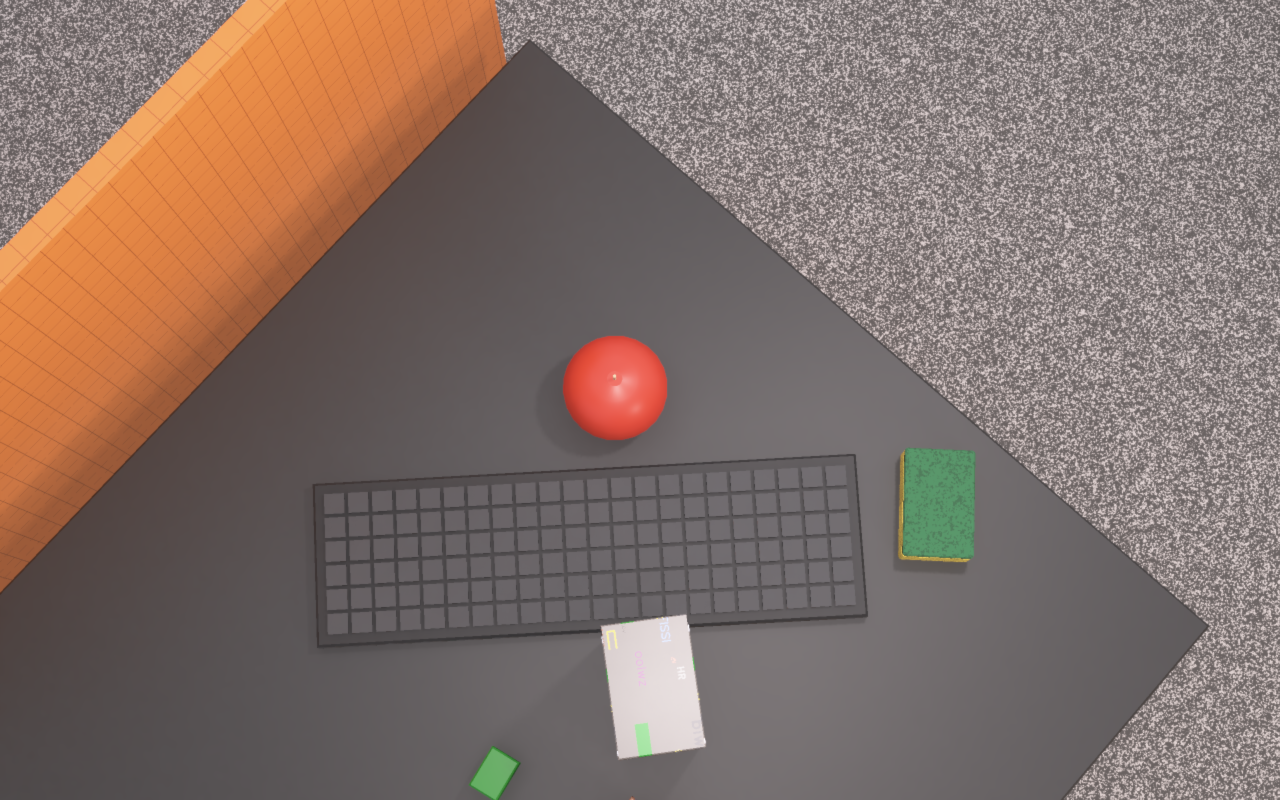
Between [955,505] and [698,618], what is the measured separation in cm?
22.1

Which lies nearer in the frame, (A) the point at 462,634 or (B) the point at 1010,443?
(A) the point at 462,634

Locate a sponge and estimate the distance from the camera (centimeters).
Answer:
(936, 505), 156.4 centimeters

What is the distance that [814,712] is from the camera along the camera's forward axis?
1566 millimetres

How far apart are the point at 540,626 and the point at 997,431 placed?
92.1 centimetres

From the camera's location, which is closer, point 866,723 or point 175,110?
point 175,110

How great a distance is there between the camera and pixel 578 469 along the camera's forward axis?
1588 mm

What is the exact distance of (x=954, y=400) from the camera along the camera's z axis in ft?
7.656

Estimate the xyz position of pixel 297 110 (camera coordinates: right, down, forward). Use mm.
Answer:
(-260, -220, 1510)

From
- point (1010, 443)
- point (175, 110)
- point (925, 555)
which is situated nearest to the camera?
point (175, 110)

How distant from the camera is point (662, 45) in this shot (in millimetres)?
2412

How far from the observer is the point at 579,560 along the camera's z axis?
1.570 m

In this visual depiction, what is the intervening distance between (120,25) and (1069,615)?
1427mm

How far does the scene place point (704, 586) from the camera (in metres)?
1.567

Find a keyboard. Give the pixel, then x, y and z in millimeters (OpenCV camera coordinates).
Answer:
(587,550), at (-42, 119, 1575)

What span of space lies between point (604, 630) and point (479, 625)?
0.181 meters

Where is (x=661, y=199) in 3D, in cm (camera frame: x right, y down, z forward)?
(1.8, -16.5, 164.1)

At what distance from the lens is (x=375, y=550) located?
1.572 m

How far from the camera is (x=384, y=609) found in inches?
61.66
